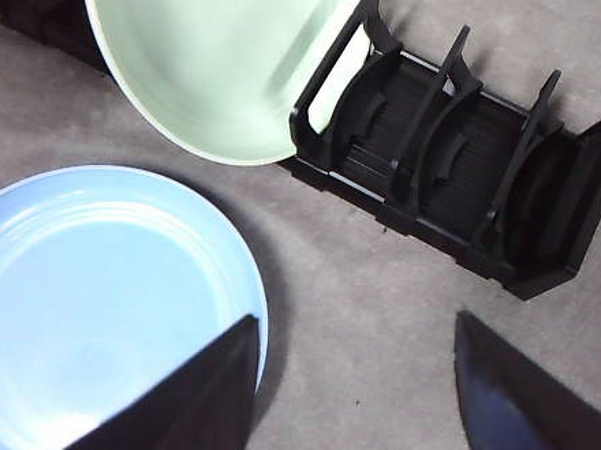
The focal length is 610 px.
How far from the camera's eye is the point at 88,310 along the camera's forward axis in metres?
0.374

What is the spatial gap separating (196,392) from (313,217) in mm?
306

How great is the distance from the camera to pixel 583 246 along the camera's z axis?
0.313 metres

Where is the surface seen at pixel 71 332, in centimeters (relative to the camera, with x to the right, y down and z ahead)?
(-13.0, 6.1, 37.1)

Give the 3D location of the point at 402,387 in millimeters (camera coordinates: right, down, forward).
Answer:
(60, 96, 367)

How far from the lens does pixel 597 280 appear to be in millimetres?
384

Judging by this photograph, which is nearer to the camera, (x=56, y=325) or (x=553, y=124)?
(x=56, y=325)

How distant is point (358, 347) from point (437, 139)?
0.139 meters

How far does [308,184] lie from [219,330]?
10.7cm

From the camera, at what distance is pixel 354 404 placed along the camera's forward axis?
36.5 centimetres

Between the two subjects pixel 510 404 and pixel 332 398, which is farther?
pixel 332 398

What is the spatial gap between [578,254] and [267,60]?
0.217 m

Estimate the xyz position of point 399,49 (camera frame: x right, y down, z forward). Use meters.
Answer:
(0.066, -0.117, 0.401)

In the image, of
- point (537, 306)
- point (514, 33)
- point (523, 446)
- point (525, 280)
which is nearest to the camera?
point (523, 446)

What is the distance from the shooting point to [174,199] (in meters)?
0.375

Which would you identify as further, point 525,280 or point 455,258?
point 455,258

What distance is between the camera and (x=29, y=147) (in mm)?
407

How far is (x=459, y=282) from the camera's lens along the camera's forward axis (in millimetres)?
384

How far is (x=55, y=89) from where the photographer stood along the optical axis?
418 mm

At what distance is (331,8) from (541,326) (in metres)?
0.248

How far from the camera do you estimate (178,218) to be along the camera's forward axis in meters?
0.378

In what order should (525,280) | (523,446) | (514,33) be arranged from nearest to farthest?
(523,446)
(525,280)
(514,33)

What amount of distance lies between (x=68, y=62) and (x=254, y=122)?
0.143 metres
